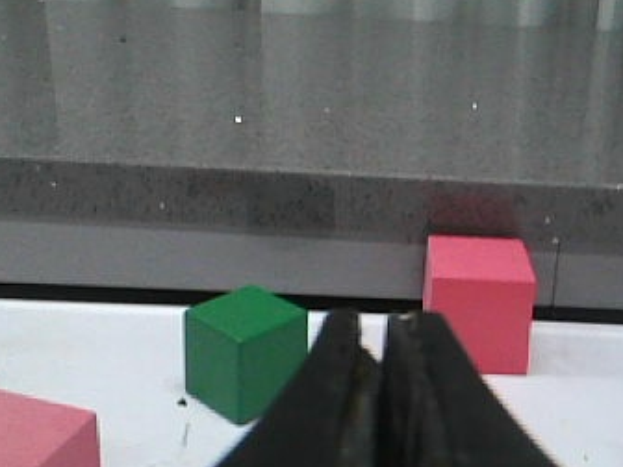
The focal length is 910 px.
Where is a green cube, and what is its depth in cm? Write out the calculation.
Position in the image: (241, 336)
Opposite edges: (202, 400), (272, 295)
Apparent size = √((272 - 202)² + (400 - 295)²) = 126 px
Actual size ≈ 6.5 cm
Distance from the camera = focal length × actual size / apparent size = 910 × 6.5 / 126 = 46.9 cm
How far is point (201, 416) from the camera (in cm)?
47.8
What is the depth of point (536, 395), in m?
0.512
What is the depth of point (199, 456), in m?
0.445
